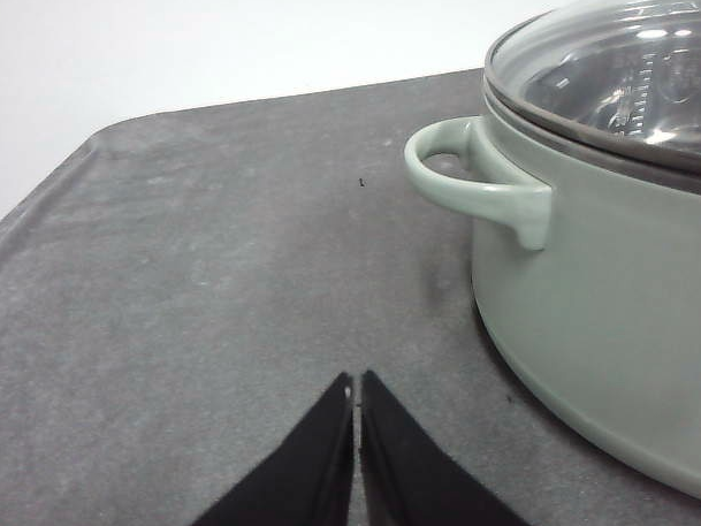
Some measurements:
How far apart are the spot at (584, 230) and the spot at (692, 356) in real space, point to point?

4.8 centimetres

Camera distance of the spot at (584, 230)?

16.6 centimetres

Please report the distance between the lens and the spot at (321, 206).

45.3 centimetres

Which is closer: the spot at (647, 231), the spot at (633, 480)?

The spot at (647, 231)

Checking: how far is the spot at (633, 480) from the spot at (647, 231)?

12.5 centimetres

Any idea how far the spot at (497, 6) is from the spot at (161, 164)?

46.5 centimetres

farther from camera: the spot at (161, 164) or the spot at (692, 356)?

The spot at (161, 164)

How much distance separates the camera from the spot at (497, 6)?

67.2 centimetres

